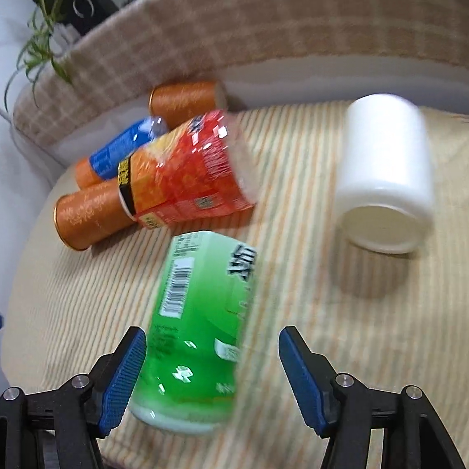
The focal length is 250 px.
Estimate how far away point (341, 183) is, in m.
0.12
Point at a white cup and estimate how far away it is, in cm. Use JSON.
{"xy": [383, 192], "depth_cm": 10.3}
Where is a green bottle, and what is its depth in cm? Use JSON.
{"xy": [184, 391], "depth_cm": 11.8}
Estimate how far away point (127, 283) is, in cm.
23.5
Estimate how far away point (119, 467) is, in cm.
16.0
